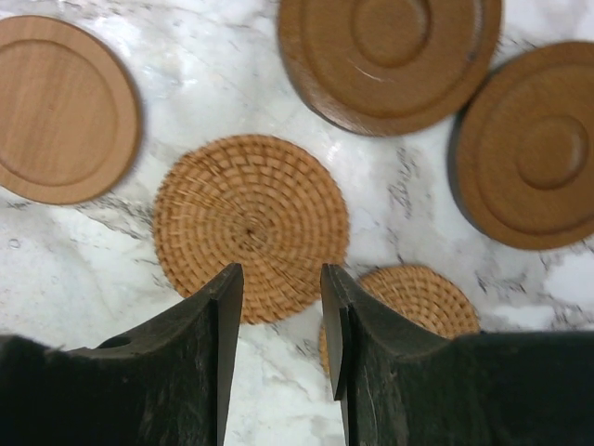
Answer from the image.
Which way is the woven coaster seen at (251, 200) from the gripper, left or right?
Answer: Left
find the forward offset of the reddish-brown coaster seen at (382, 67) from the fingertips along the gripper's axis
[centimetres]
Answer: Approximately 9.4 centimetres
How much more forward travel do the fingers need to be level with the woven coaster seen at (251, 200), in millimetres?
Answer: Approximately 55 millimetres
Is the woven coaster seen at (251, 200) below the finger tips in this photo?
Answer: No
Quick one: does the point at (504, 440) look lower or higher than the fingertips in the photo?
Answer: Lower
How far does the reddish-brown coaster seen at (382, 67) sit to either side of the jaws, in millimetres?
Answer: 50 millimetres to the right
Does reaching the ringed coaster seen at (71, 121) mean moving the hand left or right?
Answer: Left
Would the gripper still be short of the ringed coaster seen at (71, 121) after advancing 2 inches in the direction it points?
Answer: Yes
